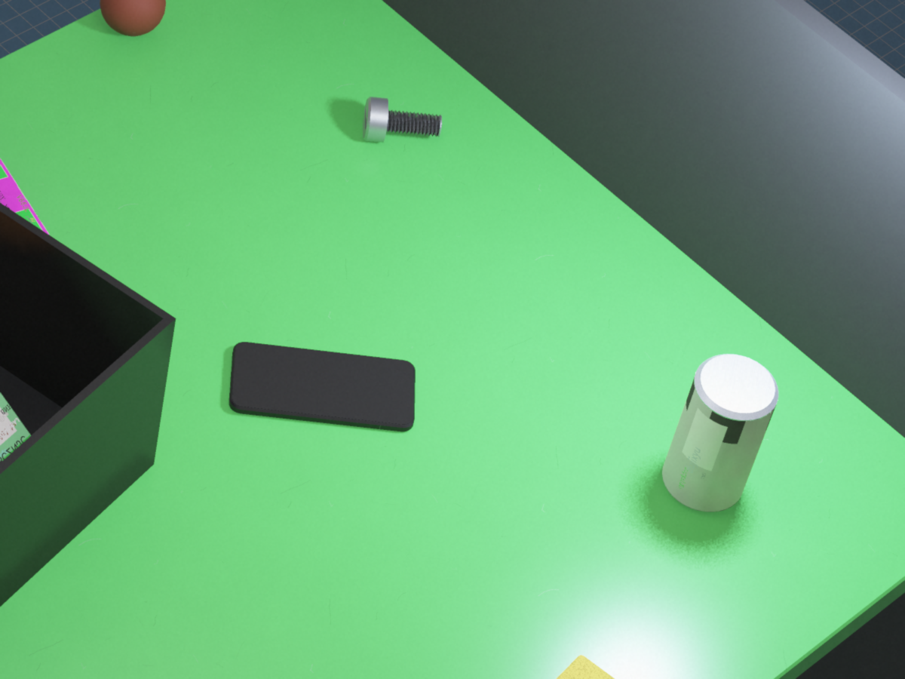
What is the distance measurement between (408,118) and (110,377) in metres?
0.52

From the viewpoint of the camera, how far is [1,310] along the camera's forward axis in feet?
7.64

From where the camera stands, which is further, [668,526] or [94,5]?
[94,5]

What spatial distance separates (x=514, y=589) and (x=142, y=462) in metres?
0.30

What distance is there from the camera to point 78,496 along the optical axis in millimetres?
2242

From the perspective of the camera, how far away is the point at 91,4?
3623 mm

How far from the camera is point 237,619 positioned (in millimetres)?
2258

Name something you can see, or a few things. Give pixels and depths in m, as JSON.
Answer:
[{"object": "phone", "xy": [322, 386], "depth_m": 2.409}]

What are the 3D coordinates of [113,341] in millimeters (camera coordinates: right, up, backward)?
(-252, -1, -2266)

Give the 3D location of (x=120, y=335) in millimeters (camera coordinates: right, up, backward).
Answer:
(-245, 3, -2256)

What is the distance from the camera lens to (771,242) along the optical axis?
2496mm

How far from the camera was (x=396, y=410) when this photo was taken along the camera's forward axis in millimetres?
2405

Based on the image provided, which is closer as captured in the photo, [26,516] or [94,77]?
[26,516]

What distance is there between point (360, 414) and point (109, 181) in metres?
0.31

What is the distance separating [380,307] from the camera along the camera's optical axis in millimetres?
2486

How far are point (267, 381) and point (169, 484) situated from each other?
0.13m

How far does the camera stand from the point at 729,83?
2.44 meters

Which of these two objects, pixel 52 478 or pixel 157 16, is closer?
pixel 52 478
